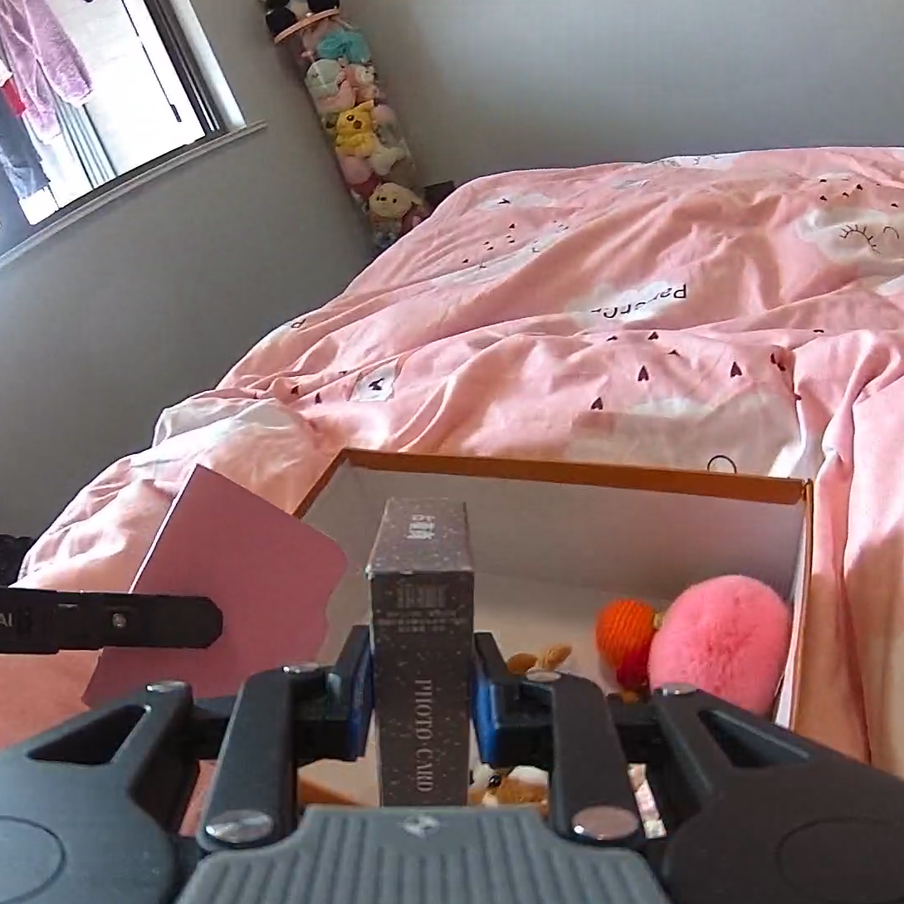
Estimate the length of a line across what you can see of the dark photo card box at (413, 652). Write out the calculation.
Physical size ≈ 1.9 cm
Endpoints: (373, 652), (473, 652)
Size in pixels = 473 − 373 = 100 px
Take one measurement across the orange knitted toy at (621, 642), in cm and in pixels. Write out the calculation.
Physical size ≈ 4.5 cm
Endpoints: (615, 676), (631, 599)
Size in pixels = √((631 − 615)² + (676 − 599)²) = 79 px
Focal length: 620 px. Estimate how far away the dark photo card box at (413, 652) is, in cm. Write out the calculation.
Depth = focal length × physical size ÷ size in pixels = 620 × 1.9 ÷ 100 = 11.8 cm
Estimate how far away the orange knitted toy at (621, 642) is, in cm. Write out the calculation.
Depth = focal length × physical size ÷ size in pixels = 620 × 4.5 ÷ 79 = 35.3 cm
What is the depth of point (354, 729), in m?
0.094
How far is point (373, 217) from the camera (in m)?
2.134
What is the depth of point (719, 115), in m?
1.516
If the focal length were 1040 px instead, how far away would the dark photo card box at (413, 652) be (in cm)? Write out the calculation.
Depth = focal length × physical size ÷ size in pixels = 1040 × 1.9 ÷ 100 = 19.8 cm
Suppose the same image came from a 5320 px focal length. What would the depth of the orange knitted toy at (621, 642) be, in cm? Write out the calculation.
Depth = focal length × physical size ÷ size in pixels = 5320 × 4.5 ÷ 79 = 303.0 cm
